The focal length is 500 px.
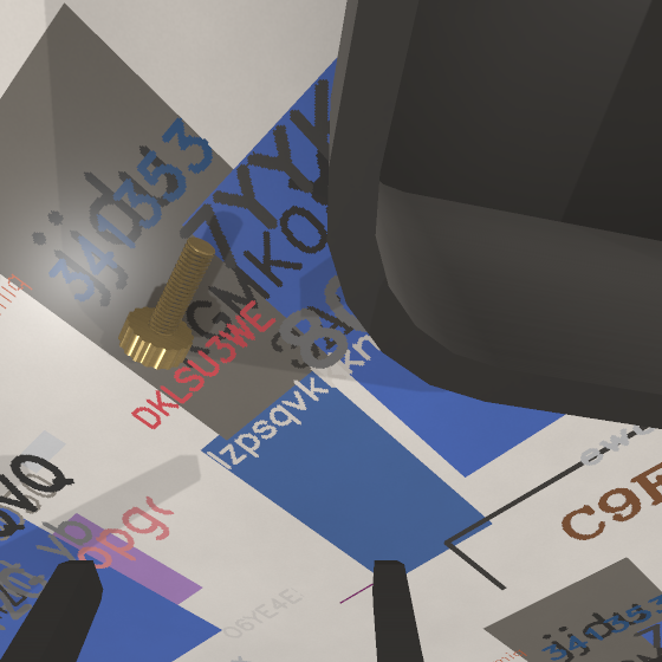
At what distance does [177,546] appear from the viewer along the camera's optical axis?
20.0 centimetres

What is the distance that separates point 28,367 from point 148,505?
68 mm

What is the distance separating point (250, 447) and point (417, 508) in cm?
6.8

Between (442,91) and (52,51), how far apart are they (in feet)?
0.303

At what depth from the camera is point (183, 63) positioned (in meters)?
0.119

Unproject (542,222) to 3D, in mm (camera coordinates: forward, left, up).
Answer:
(128, -54, 28)

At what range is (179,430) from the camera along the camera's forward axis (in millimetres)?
172

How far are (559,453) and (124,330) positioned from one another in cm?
14.9

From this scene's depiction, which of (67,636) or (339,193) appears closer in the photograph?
(339,193)

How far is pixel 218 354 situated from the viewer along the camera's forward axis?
15.7 centimetres

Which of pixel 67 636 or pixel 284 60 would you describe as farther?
pixel 284 60

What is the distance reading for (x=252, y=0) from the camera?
4.44 inches

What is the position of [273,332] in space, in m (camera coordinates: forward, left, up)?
(0.153, 0.018, -0.001)

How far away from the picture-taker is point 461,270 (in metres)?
0.083

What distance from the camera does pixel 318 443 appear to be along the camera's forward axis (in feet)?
0.573

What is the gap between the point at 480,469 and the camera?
7.10 inches
